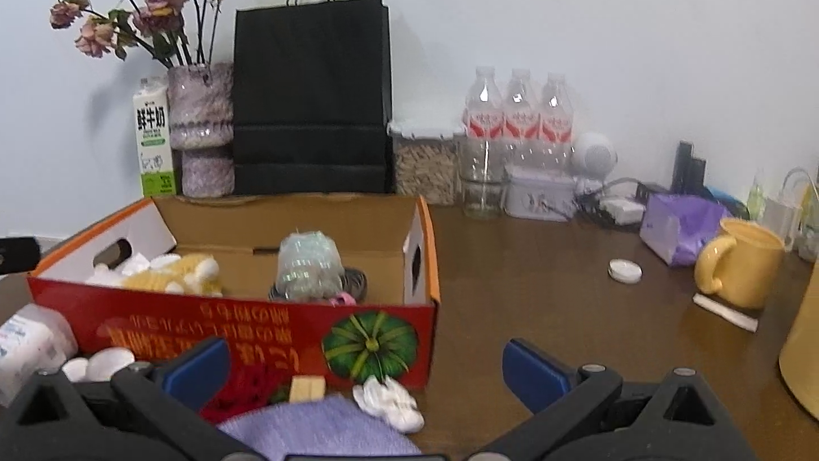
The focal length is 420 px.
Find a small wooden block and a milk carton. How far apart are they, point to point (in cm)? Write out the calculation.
Small wooden block: at (307, 387), depth ≈ 26.3 cm
Milk carton: at (155, 146), depth ≈ 72.7 cm
Offset in the image plane ≈ 46.6 cm
Depth offset = 72.7 - 26.3 = 46.4 cm
Distance = √(offset in the image plane² + depth offset²) = √(46.6² + 46.4²) = 65.8 cm
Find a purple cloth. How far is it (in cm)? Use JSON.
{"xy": [317, 427], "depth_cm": 21.6}
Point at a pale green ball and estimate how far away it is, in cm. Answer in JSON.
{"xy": [307, 265], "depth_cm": 35.3}
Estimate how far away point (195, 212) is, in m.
0.489
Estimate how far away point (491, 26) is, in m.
0.651
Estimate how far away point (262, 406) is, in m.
0.228
